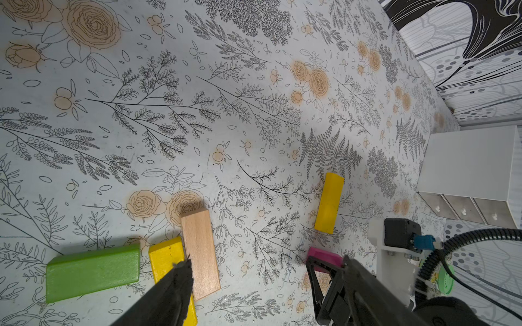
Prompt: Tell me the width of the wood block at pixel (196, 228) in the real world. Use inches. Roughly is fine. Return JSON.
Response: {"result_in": 1}

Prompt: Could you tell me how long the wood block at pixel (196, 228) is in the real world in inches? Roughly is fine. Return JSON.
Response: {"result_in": 4}

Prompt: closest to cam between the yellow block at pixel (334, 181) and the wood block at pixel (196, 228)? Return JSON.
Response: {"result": "wood block"}

